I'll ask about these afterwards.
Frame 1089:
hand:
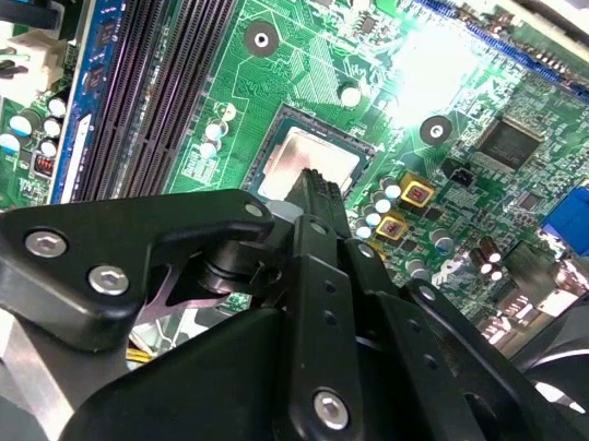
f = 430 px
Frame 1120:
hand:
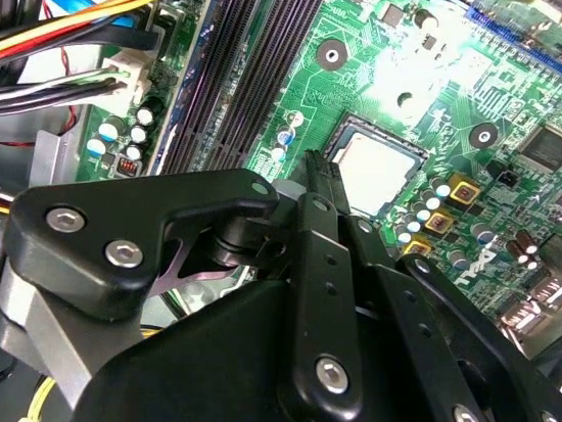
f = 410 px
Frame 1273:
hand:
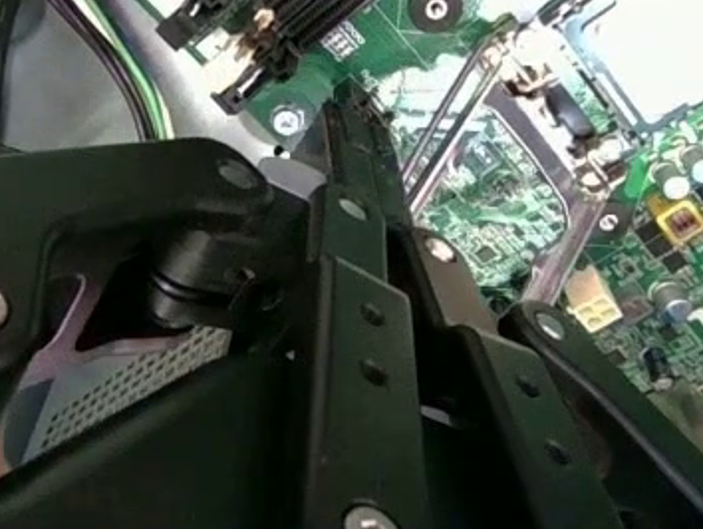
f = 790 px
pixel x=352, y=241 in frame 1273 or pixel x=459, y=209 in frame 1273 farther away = pixel x=459, y=209 in frame 1273
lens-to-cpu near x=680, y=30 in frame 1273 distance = 0.172m
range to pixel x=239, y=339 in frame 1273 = 0.111m
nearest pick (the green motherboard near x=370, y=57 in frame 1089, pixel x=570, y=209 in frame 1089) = the green motherboard near x=370, y=57 in frame 1089
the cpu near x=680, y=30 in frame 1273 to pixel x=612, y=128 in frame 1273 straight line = 0.029m
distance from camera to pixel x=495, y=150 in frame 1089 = 0.173m
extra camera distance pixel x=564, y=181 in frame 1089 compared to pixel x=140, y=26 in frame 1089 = 0.038m
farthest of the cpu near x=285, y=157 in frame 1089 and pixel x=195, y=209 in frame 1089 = the cpu near x=285, y=157 in frame 1089
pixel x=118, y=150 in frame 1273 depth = 0.101m
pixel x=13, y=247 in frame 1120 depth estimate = 0.069m
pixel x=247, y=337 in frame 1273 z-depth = 0.110m
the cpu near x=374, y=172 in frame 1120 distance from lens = 0.177m
